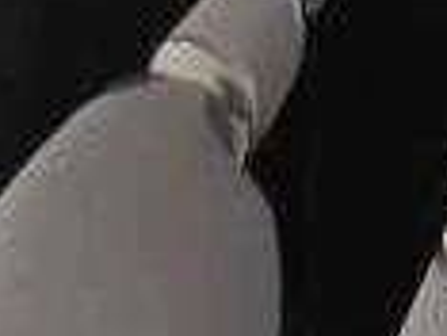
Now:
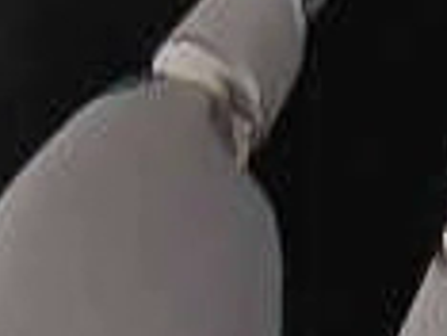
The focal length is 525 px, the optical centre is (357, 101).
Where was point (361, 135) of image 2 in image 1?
[359, 128]
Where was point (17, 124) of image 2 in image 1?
[16, 118]
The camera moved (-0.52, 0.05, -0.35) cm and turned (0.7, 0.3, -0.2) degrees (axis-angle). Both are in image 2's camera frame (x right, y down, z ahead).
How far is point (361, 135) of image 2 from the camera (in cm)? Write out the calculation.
Same point in image 1: (359, 128)
Lens distortion: too large to triangulate
Depth ≈ 66.4 cm
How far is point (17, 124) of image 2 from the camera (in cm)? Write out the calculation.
Same point in image 1: (16, 118)
Lens distortion: too large to triangulate
Depth ≈ 87.8 cm
